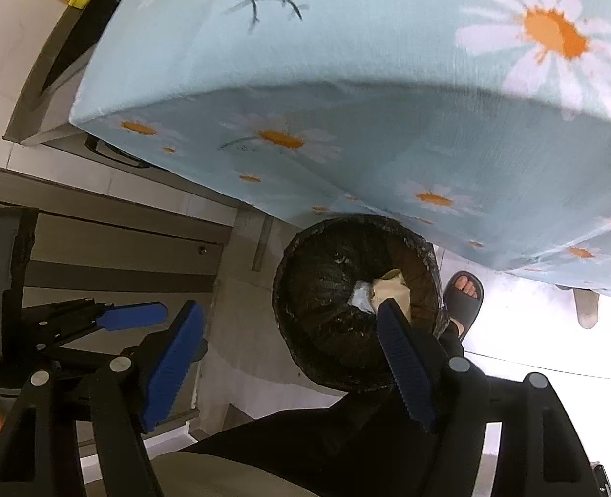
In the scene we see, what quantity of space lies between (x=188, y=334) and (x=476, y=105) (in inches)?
4.43

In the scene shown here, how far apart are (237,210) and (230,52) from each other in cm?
110.0

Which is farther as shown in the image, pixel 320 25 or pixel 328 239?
pixel 328 239

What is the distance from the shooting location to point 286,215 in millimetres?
456

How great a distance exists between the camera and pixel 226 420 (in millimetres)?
1125

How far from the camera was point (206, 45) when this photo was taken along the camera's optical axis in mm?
95

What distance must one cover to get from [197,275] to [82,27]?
90.0 cm

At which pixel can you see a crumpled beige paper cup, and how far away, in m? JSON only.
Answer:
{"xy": [391, 287], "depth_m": 0.440}

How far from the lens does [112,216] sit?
2.284 feet

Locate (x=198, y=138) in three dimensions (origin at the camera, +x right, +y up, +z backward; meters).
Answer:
(-0.066, 0.068, -0.168)

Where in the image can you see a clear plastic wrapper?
(361, 295)

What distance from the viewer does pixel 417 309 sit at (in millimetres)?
409

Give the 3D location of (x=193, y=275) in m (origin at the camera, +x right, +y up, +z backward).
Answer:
(-0.409, -0.104, -1.049)

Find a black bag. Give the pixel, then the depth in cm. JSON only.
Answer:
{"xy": [321, 336], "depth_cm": 47.4}

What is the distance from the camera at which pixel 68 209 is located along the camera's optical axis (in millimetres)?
573

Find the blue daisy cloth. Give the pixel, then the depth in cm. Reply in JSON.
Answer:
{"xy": [389, 77], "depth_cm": 6.5}

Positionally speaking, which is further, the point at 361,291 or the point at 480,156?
the point at 361,291

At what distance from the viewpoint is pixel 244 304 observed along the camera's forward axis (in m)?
1.112

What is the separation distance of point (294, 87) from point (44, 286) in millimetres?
831

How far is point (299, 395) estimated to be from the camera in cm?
98.5

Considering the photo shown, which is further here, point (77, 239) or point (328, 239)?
point (77, 239)
